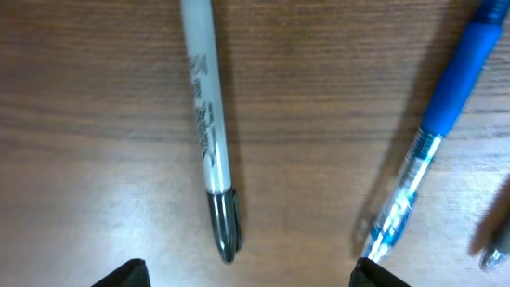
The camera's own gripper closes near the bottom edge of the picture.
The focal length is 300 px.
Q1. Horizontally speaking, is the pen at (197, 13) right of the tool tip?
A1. no

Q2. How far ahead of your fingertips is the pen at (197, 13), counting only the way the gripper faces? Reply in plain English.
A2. The pen at (197, 13) lies ahead of the gripper tips, along the gripper axis, by 5 centimeters.

